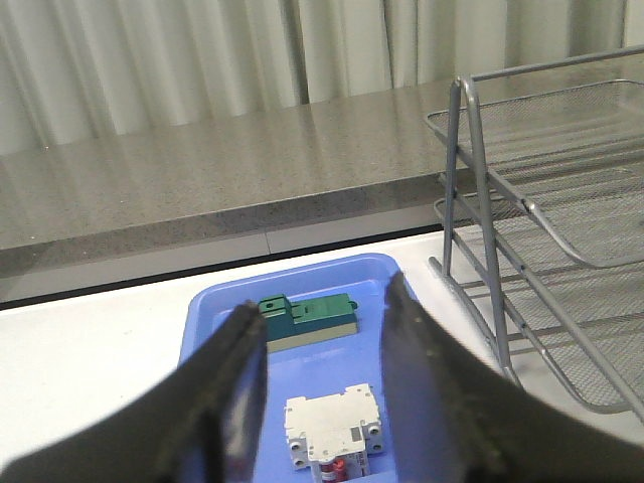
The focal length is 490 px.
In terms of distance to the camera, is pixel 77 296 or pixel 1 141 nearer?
pixel 77 296

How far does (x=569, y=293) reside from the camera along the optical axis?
1.777ft

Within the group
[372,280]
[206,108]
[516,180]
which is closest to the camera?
[516,180]

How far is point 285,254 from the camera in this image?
2.440ft

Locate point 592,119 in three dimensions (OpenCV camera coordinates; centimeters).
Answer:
(32.9, -12.2, 60.7)

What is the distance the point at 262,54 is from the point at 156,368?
86.2 cm

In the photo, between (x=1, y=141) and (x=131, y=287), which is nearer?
(x=131, y=287)

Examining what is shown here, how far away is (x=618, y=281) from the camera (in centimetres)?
54.6

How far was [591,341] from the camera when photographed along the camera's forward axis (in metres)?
0.313

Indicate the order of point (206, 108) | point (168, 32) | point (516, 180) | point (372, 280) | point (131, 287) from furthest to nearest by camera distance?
1. point (206, 108)
2. point (168, 32)
3. point (131, 287)
4. point (372, 280)
5. point (516, 180)

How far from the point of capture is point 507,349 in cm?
45.6

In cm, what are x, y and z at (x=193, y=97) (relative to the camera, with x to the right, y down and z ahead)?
(-31.7, -30.0, 121.5)

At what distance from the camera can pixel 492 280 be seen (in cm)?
44.4

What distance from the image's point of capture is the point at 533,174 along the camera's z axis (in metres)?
0.494

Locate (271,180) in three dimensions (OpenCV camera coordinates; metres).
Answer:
(-0.081, -0.061, 0.775)

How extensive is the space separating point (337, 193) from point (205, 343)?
611 mm

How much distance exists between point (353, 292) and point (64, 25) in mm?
958

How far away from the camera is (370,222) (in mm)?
734

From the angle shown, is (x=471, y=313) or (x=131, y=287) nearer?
(x=471, y=313)

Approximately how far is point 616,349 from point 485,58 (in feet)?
3.493

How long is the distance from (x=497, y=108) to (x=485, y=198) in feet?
0.831

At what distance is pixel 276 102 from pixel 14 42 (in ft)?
1.969

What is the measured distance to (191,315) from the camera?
0.589 m
